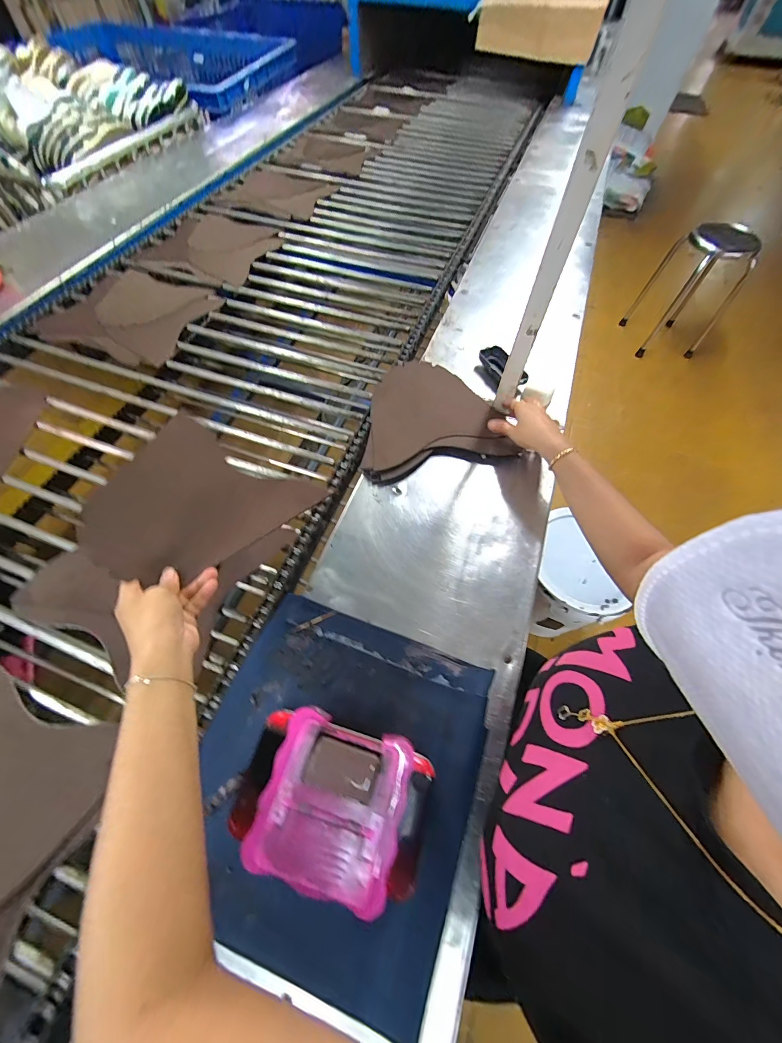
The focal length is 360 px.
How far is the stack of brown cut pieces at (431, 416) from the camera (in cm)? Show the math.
Endpoints: (365, 450), (519, 450)
Real size ≈ 27.4 cm
Size in the image = 519 − 365 = 154 px
Depth = focal length × real size ÷ size in the image = 360 × 27.4 ÷ 154 = 64.1 cm
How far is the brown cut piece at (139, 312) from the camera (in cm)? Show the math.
Endpoints: (36, 332), (221, 299)
Real size ≈ 42.4 cm
Size in the image = √((221 − 36)² + (332 − 299)²) = 188 px
Depth = focal length × real size ÷ size in the image = 360 × 42.4 ÷ 188 = 81.2 cm
